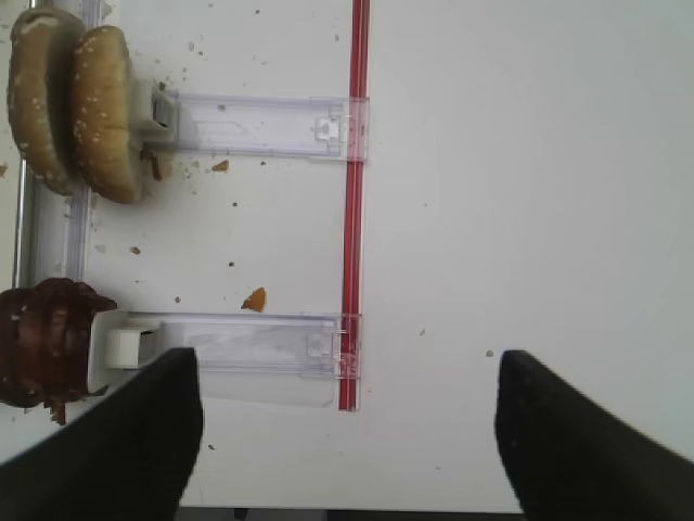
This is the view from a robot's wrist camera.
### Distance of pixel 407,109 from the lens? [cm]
About 32.8 cm.

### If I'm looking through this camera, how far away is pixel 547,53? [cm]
33.3 cm from the camera.

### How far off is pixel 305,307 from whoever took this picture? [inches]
12.6 in or so.

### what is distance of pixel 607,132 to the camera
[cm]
About 33.3 cm from the camera.

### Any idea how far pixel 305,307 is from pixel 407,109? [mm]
Looks like 137 mm.

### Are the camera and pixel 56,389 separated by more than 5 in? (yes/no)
yes

